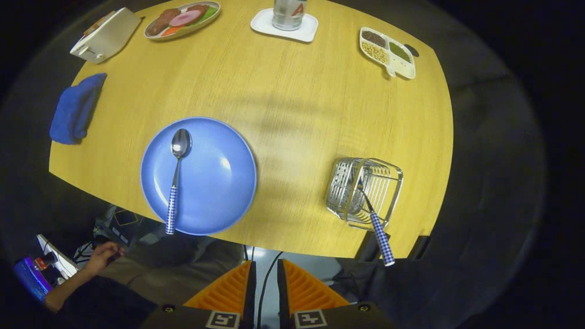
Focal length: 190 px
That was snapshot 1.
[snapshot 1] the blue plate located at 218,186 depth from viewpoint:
29.3 cm
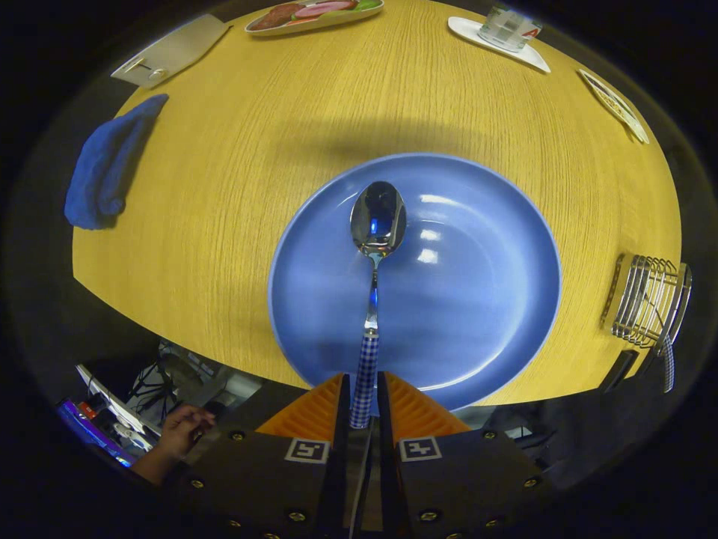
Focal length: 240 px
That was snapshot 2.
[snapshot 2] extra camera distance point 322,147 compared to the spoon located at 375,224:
3.1 cm
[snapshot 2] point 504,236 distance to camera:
15.3 cm
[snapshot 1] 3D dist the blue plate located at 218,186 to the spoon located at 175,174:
7.8 cm
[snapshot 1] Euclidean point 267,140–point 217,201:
14.4 cm
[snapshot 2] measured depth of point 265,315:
18.7 cm
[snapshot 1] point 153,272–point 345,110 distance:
49.9 cm
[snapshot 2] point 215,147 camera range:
17.0 cm
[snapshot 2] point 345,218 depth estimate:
15.4 cm
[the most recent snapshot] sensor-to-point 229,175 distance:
17.3 cm
